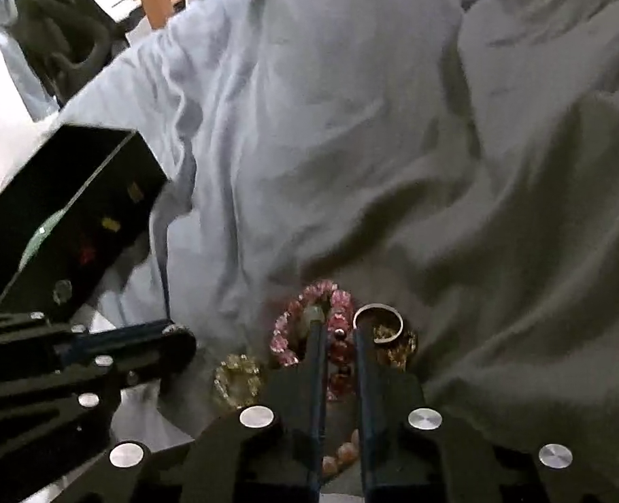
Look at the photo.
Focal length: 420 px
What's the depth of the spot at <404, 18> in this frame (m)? 0.256
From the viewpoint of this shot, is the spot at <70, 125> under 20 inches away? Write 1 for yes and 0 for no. 1
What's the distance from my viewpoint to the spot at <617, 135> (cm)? 10.0
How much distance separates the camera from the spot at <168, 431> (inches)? 6.3
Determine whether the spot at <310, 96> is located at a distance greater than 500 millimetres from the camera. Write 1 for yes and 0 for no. 0
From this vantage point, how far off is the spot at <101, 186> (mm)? 240
